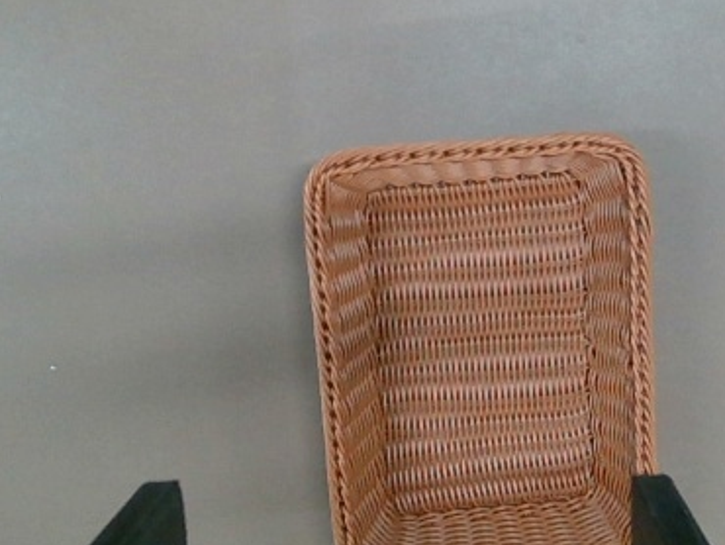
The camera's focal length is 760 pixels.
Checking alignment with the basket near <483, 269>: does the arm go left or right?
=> right
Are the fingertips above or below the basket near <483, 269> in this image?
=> below
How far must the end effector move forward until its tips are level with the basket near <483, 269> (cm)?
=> around 43.3 centimeters
